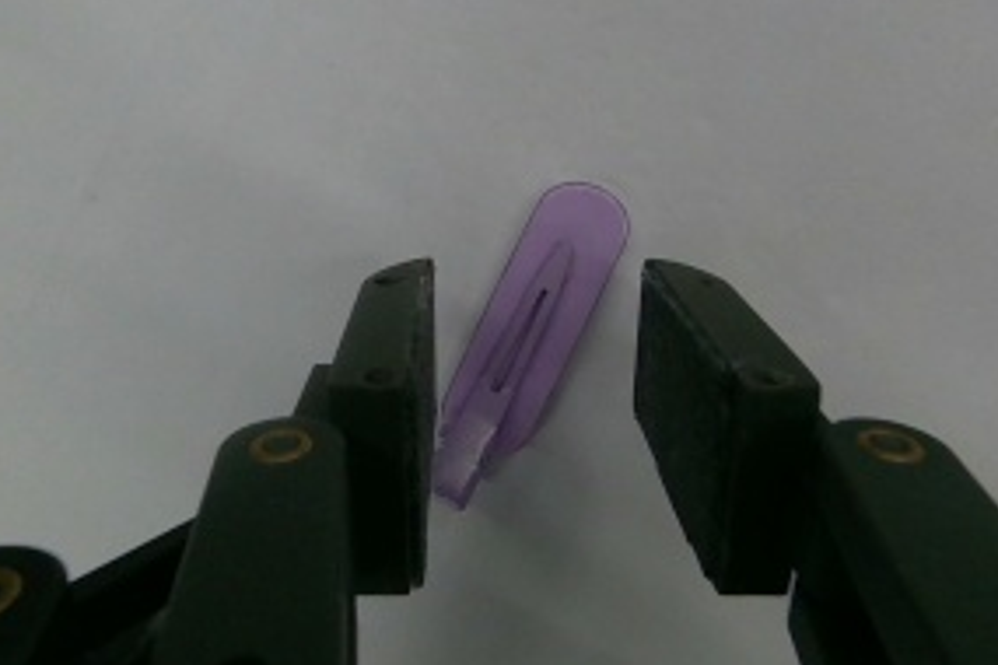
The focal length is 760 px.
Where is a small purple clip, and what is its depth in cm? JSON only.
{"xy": [544, 299], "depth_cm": 11.9}
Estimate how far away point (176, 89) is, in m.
0.13
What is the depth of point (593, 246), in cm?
11.9
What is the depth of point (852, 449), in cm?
6.9
